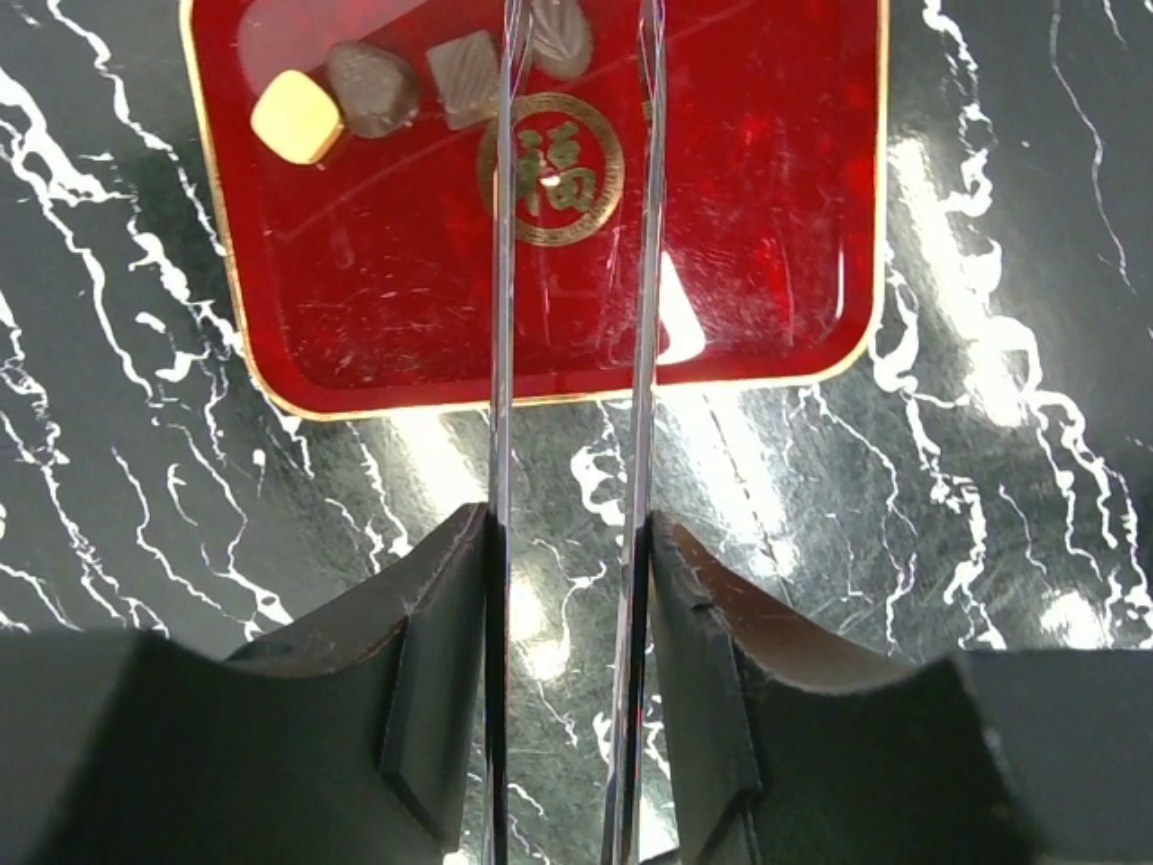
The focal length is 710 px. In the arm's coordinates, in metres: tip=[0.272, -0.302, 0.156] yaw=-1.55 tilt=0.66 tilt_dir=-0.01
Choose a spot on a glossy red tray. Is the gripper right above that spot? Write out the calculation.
Glossy red tray: pixel (363, 251)
Where the gripper would land: (565, 414)
Offset right in the image ≈ -0.080 m
Offset up in the image ≈ 0.064 m
Image right, in the arm's axes = (cos(yaw), sin(yaw)) = (cos(-1.55), sin(-1.55)) = (0.021, -1.000)
Image up, in the arm's axes = (-sin(yaw), cos(yaw)) = (1.000, 0.021)
Move = offset right · image right + offset up · image up = -0.080 · (0.021, -1.000) + 0.064 · (1.000, 0.021) = (0.062, 0.081) m
Target = tip + move = (0.272, -0.302) + (0.062, 0.081) = (0.334, -0.221) m
Length of the move = √(0.062² + 0.081²) = 0.102 m
Lined up (within 0.02 m)? 0.102 ≥ 0.02, so no
